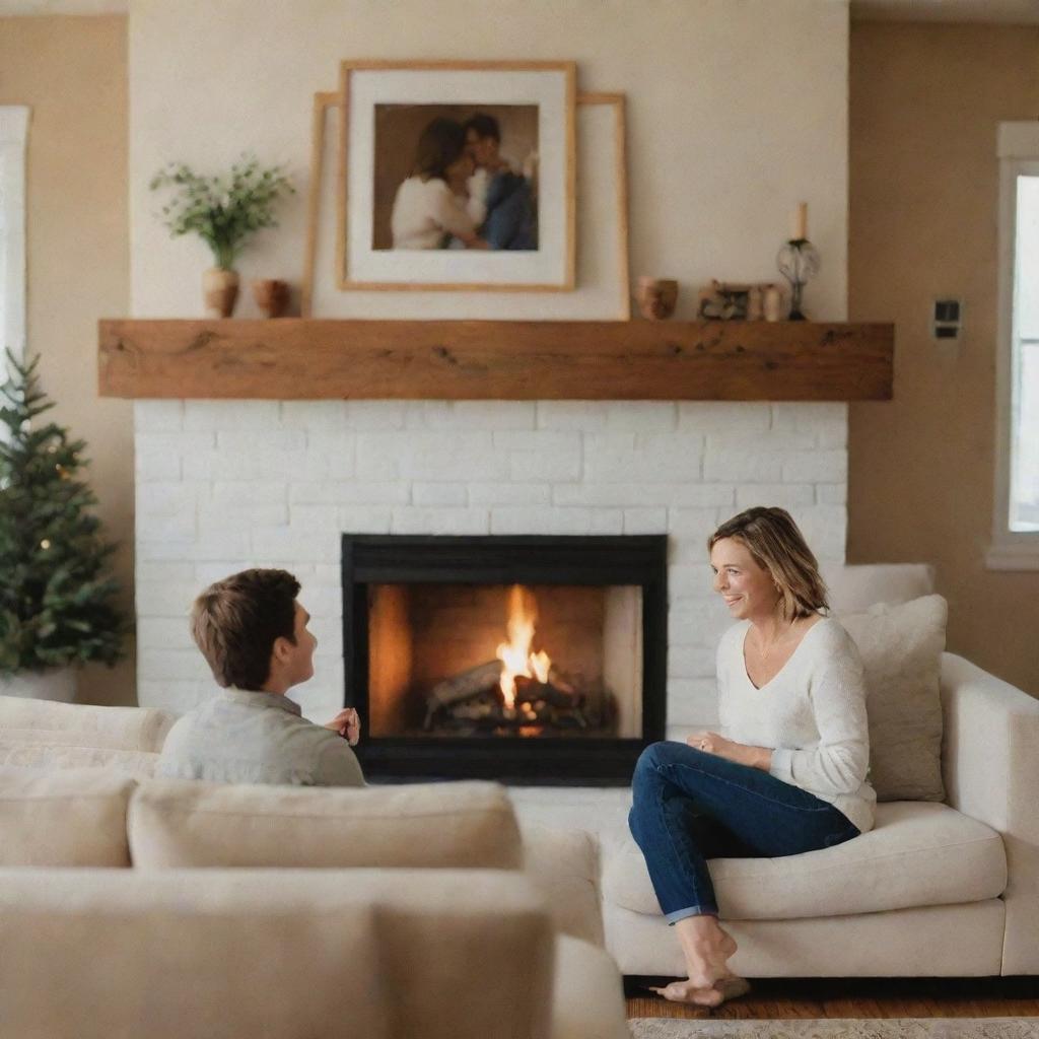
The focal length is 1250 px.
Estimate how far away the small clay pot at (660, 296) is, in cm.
383.0
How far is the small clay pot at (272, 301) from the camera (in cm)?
387.1
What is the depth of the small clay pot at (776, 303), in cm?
384.8
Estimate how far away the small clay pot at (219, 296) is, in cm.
386.9
